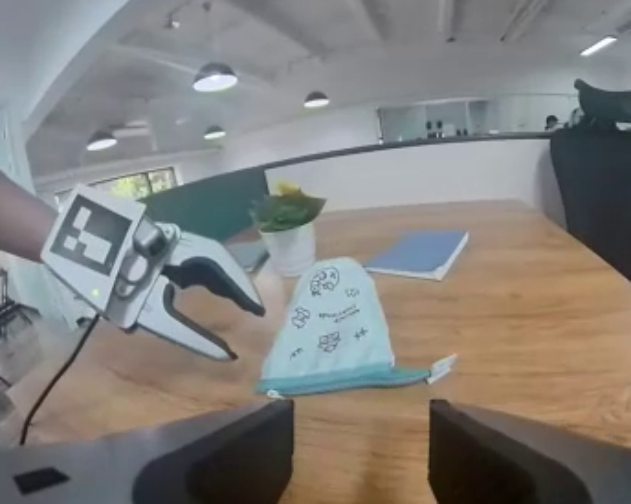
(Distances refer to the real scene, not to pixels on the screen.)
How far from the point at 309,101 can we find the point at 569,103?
17.094ft

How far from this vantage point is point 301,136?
5664mm

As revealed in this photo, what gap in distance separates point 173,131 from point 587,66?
27.497 ft

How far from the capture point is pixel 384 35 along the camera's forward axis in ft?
14.693

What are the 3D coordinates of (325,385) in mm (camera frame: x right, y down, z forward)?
(7, 128, 249)

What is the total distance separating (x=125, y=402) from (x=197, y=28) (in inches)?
181.67

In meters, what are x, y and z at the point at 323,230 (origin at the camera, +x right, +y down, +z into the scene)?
(0.024, -0.066, 0.832)

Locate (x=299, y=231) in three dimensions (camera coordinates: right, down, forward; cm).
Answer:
(-2.9, -3.7, 50.5)

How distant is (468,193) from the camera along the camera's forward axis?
0.855m

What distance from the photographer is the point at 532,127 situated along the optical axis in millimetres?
4187

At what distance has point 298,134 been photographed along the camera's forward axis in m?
5.665

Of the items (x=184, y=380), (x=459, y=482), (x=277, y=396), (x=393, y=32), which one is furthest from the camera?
(x=393, y=32)

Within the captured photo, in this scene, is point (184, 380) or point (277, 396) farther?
point (184, 380)

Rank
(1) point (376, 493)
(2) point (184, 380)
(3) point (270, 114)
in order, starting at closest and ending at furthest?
1. (1) point (376, 493)
2. (2) point (184, 380)
3. (3) point (270, 114)

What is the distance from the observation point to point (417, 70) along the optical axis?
4.619 metres

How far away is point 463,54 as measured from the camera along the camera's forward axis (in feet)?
13.768

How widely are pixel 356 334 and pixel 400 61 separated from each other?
598.9cm

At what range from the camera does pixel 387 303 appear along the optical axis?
1.245ft

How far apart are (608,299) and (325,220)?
2.633 feet

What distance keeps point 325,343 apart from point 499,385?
0.180 meters

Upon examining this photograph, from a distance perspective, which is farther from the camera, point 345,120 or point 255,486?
point 345,120

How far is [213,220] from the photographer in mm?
1259

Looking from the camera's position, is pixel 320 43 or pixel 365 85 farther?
pixel 365 85
